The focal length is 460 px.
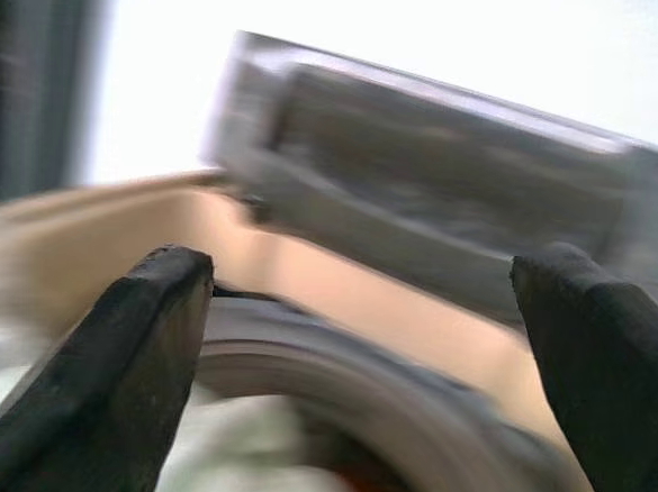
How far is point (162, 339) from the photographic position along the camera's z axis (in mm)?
70

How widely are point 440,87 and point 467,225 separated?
11.9 centimetres

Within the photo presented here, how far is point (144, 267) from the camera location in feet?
0.276

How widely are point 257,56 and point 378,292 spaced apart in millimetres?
252

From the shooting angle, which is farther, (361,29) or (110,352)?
(361,29)

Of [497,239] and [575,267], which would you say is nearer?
[575,267]

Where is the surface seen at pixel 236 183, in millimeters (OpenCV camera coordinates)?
(-90, -61, 446)

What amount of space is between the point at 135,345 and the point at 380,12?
0.512 m

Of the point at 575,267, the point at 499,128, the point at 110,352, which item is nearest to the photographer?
the point at 110,352

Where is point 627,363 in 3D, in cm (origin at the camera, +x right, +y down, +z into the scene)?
(4.2, 1.7, 6.4)

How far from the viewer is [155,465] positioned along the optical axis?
0.076m

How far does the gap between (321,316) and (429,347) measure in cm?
10.8

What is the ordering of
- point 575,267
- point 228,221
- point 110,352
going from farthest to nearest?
point 228,221 → point 575,267 → point 110,352

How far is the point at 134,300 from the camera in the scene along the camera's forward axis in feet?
0.232

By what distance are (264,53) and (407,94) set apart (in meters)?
0.147

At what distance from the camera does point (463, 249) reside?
0.376 meters

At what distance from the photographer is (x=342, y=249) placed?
16.18 inches

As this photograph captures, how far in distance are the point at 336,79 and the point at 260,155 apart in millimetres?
101

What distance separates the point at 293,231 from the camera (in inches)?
16.93

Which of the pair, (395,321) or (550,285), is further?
(395,321)

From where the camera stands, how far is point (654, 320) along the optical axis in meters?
0.066

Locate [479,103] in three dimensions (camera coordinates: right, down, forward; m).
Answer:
(0.122, -0.116, 0.364)

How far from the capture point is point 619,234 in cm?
33.4
